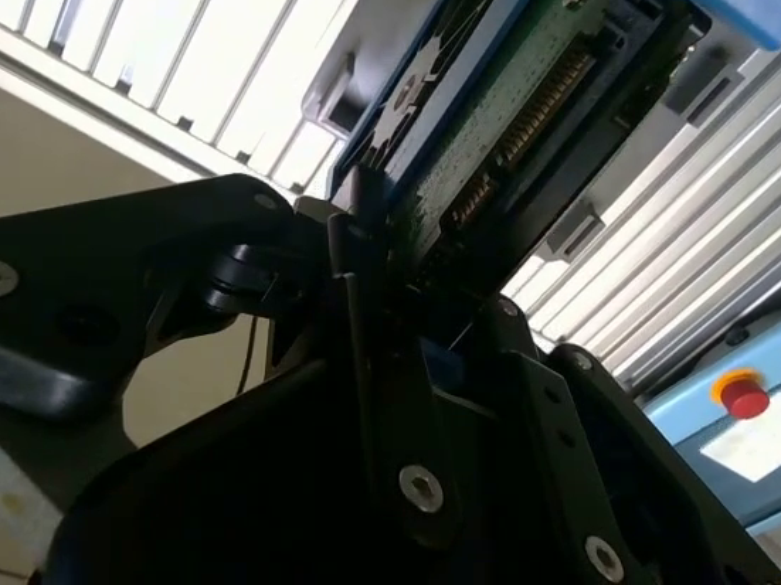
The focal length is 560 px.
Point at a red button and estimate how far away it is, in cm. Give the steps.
Pixel: (743, 397)
Edge pixels: (727, 410), (761, 387)
Size in the image = sqrt((761 - 727)^2 + (410 - 387)^2) = 41 px
True size: about 2.8 cm
Distance from the camera = focal length * true size / size in the image = 560 * 2.8 / 41 = 38.2 cm
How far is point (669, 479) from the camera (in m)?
0.086
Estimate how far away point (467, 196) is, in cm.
10.9
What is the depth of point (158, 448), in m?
0.062
